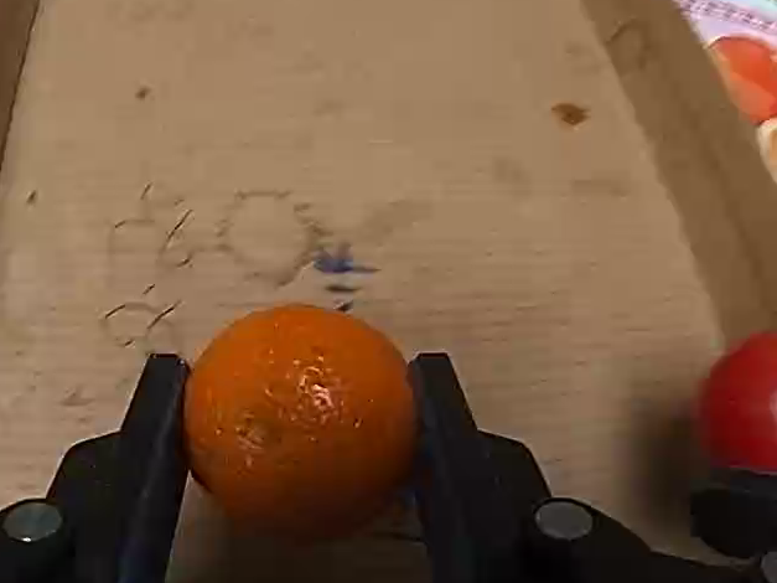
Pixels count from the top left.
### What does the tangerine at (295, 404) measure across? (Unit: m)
0.033 m.

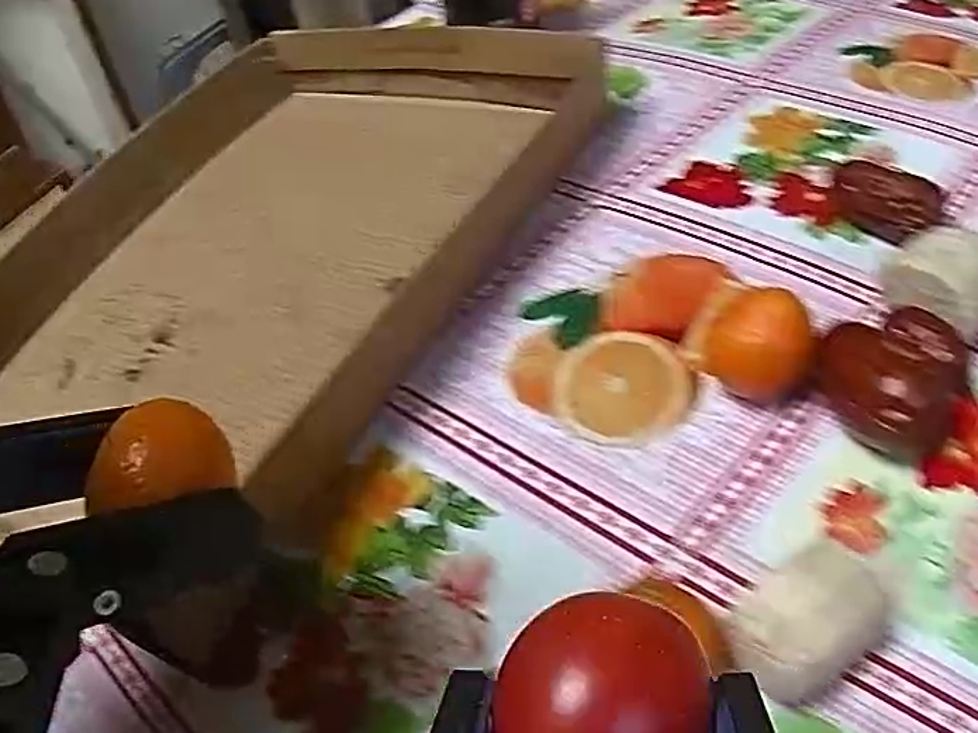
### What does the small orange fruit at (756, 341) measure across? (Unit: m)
0.032 m.

